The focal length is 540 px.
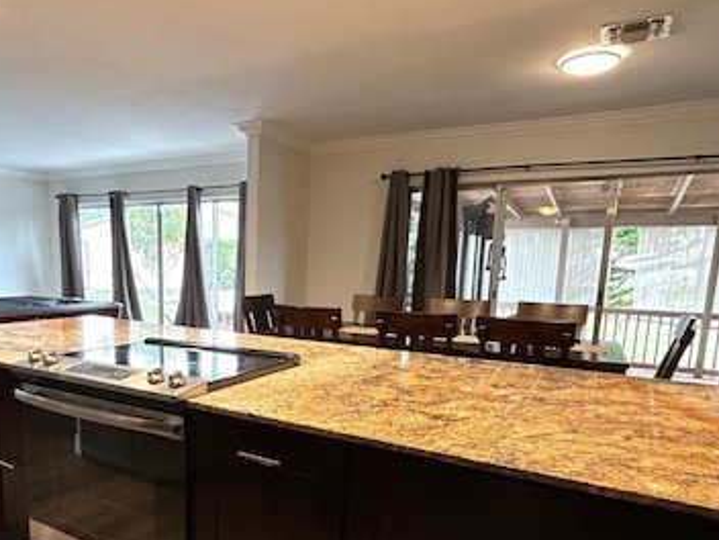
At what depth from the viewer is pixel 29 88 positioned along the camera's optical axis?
3502 mm

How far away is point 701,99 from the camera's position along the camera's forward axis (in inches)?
170

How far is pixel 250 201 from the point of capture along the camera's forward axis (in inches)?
184

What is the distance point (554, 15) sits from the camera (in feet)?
9.28

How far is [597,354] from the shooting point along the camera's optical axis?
3.28m

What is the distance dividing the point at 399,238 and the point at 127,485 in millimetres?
3882

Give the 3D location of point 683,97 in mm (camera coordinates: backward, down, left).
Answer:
(-4247, -1077, -2063)

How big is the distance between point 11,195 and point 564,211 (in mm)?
6563

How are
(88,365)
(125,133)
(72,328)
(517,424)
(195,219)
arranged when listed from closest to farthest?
(517,424) → (88,365) → (72,328) → (125,133) → (195,219)

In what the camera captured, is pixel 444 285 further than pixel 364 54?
Yes

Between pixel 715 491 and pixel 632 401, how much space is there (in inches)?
25.7

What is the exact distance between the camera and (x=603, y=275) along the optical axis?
16.0 feet

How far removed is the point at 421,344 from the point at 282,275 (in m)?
2.19

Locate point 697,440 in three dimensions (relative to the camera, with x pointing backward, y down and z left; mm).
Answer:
(-1280, 387, -717)

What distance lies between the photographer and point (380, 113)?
4395mm

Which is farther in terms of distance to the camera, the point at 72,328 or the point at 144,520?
the point at 72,328

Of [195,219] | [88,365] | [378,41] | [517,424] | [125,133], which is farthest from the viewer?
[195,219]

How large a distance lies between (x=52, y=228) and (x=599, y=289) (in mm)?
6714

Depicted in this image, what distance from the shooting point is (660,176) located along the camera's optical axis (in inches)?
182

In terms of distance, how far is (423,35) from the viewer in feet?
9.72

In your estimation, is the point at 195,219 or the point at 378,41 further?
the point at 195,219

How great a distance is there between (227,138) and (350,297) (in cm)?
193

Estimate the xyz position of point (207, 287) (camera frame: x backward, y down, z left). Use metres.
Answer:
(-6.18, 0.22, 1.84)
